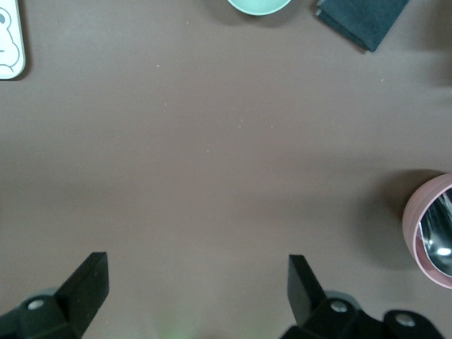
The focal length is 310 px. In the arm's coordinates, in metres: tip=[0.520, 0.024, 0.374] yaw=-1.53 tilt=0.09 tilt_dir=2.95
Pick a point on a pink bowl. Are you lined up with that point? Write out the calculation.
Pink bowl: at (419, 203)
Where the gripper would land: (216, 142)
Gap right in the image ≈ 0.315 m
Gap up in the image ≈ -0.087 m
Image right, in the arm's axes = (cos(yaw), sin(yaw)) = (cos(-1.53), sin(-1.53)) = (0.041, -0.999)
Image up, in the arm's axes = (-sin(yaw), cos(yaw)) = (0.999, 0.041)
Move = gap right × image right + gap up × image up = 0.315 × (0.041, -0.999) + (-0.087) × (0.999, 0.041) = (-0.074, -0.318) m
New position = tip + move = (0.520, 0.024) + (-0.074, -0.318) = (0.446, -0.294) m
Length of the move = √((-0.074)² + (-0.318)²) = 0.326 m
Lined up (within 0.02 m)? 0.326 ≥ 0.02, so no
